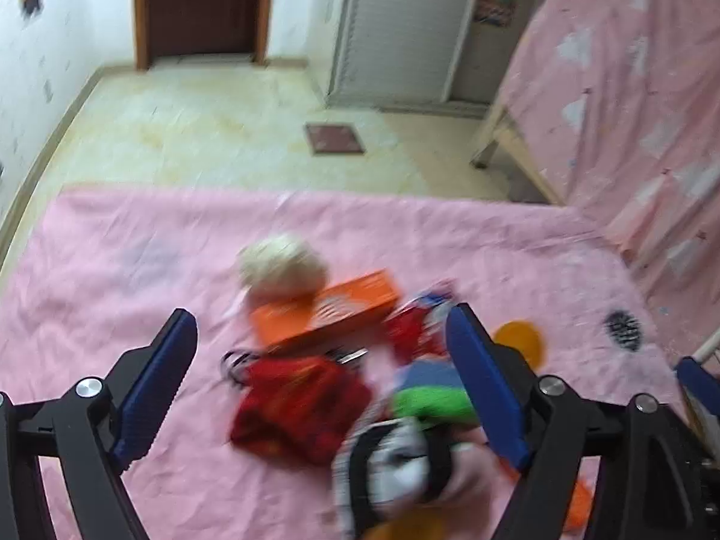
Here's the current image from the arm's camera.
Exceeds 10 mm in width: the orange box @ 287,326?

yes

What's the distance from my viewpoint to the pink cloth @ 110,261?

23.7 cm

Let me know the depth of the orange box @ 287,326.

20.4 cm

